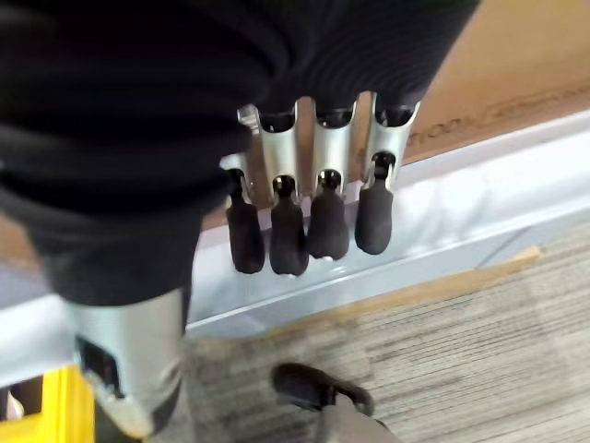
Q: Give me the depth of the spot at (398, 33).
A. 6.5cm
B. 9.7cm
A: A
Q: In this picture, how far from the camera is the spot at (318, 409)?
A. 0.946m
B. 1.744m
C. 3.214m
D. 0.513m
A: D
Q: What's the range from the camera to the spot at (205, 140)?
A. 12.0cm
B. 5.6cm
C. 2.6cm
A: B
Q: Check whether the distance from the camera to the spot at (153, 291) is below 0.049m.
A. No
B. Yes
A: A
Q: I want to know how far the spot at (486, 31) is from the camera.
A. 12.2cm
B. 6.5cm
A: A
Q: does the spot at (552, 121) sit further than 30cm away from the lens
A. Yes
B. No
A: B
